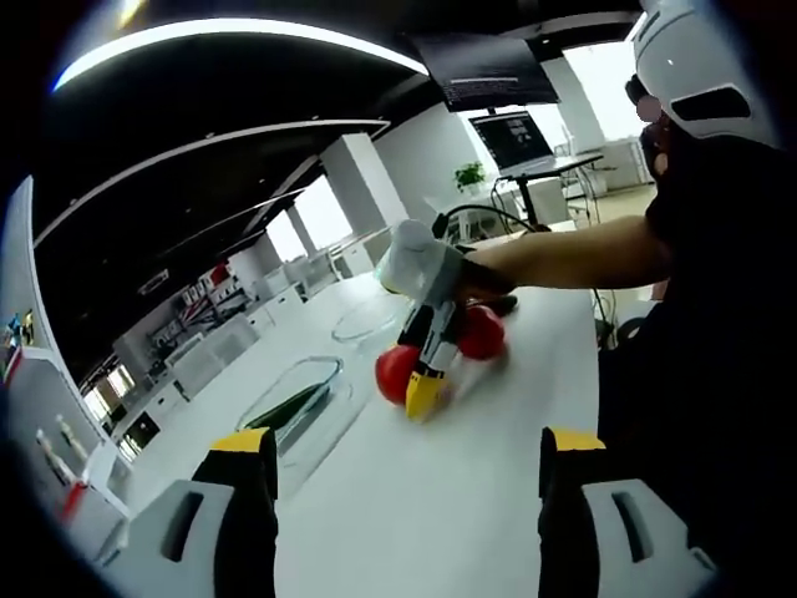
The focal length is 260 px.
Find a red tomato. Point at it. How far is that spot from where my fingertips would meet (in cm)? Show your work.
Where the fingertips would meet: pixel (402, 405), depth: about 12.4 cm
Red tomato: pixel (396, 361), depth: about 29.1 cm
Forward = object depth - fingertip depth = 29.1 - 12.4 = 16.7 cm
Right of the fingertips: about -1.0 cm
Down from the fingertips: about 1.5 cm
Straight-line distance = sqrt(forward^2 + right^2 + down^2) = sqrt(16.7^2 + (-1.0)^2 + 1.5^2) = 16.8 cm
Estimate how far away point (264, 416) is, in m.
0.323
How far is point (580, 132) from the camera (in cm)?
284.5
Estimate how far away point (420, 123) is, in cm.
398.8
